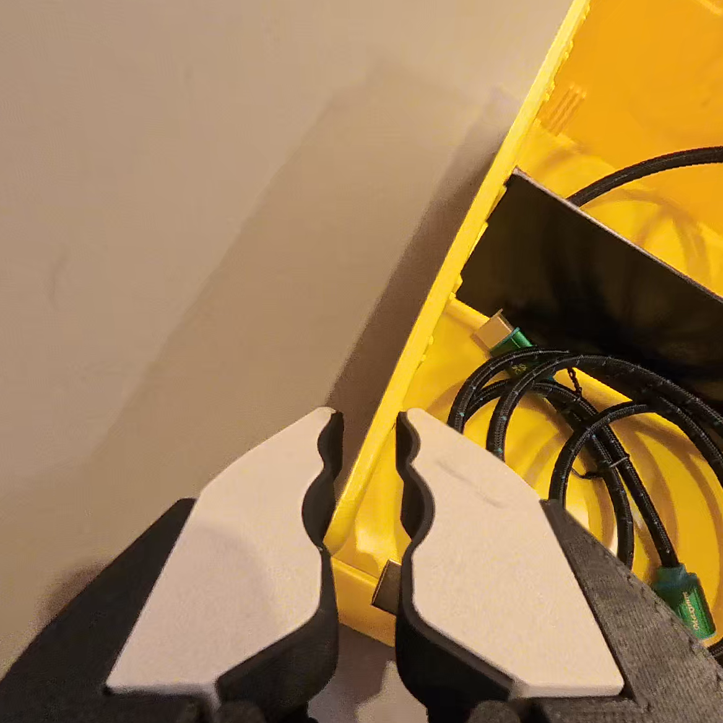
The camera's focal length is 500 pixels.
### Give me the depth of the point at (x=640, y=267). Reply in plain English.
Around 181 millimeters.

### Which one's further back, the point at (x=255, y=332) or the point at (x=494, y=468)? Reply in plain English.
The point at (x=255, y=332) is further away.

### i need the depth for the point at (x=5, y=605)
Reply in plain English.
164 millimeters.

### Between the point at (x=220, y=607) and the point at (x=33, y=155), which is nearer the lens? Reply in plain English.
Pretty sure it's the point at (x=220, y=607).

